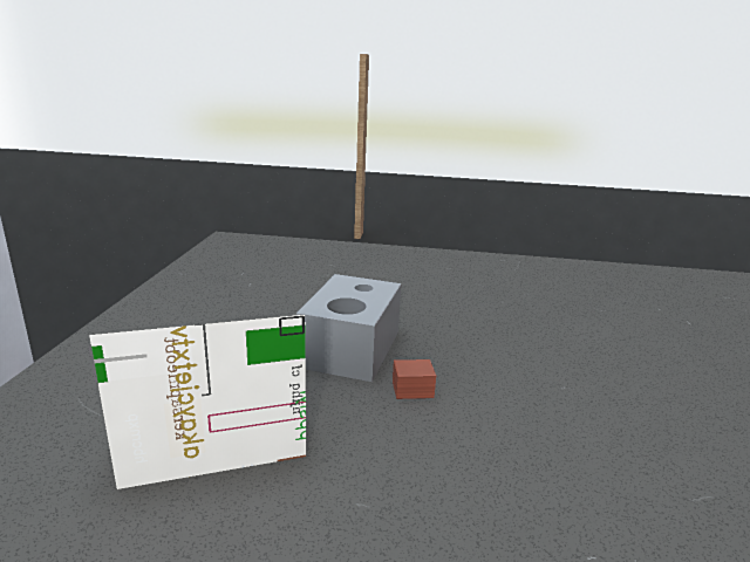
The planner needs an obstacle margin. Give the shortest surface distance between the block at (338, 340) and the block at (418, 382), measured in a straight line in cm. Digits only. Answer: 1.3
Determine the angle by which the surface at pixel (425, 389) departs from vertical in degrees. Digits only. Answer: 0
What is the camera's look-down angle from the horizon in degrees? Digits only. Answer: 22
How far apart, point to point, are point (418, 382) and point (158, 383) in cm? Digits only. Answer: 16.0
